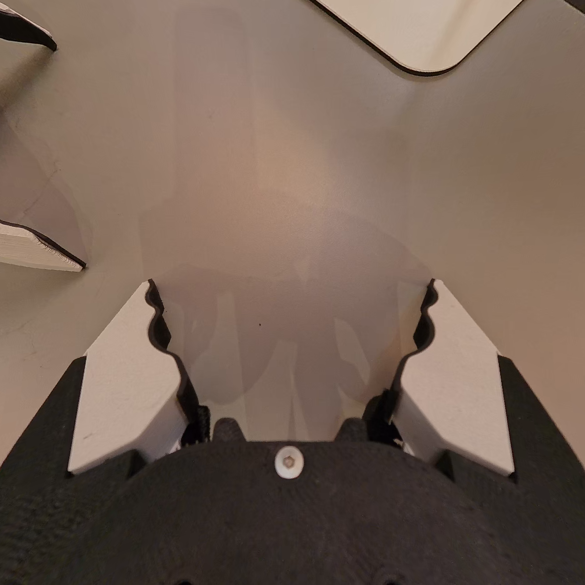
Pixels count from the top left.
Query: depth of the point at [334, 432]
I need it in cm. Tell me briefly.
Result: It's about 12.6 cm away.
Query: What distance is the point at [487, 424] from the camera at? I need it in cm. Tell me briefly.
Result: It's 6.0 cm away.
Query: How far off is the point at [225, 296] from whoever took this picture? I need it in cm. Tell me briefly.
Result: Depth: 13.8 cm.
Query: What's the camera's distance to the point at [237, 201]? I need it in cm. Tell me briefly.
Result: Roughly 14.8 cm.
Query: Can you tell how far the point at [468, 67] is from the camera? I need it in cm. Tell me briefly.
Result: Close to 16.0 cm.
Query: distance from the point at [225, 296] to the point at [487, 424]? I need it in cm. Tell me briefly.
Result: About 12.0 cm, straight-line.
Query: The point at [237, 201] to the point at [334, 432], how far? I need it in cm. Tell me briefly.
Result: 13.9 cm or so.
Query: The point at [373, 232] — depth? I need it in cm. Tell me briefly.
Result: That's 14.3 cm.
